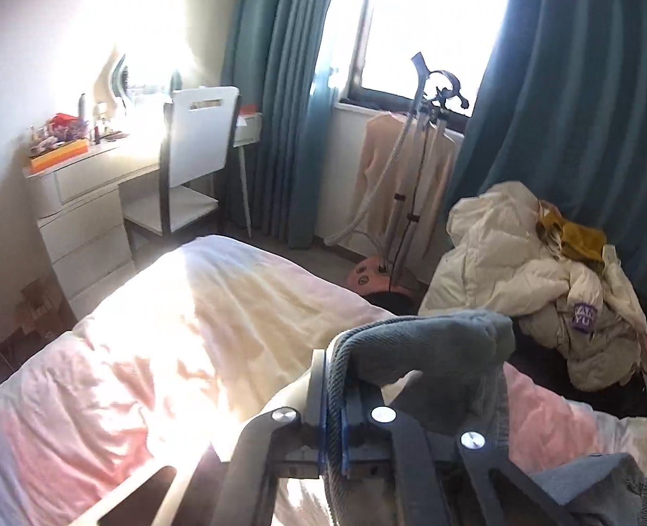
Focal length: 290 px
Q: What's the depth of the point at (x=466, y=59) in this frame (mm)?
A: About 969 millimeters from the camera.
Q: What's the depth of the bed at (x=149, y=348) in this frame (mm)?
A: About 305 millimeters from the camera.
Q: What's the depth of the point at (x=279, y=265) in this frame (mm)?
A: About 476 millimeters from the camera.
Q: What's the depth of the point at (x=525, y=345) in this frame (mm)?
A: About 697 millimeters from the camera.
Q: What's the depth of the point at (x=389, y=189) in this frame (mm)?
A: About 1218 millimeters from the camera.
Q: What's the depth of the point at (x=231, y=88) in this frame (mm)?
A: About 856 millimeters from the camera.
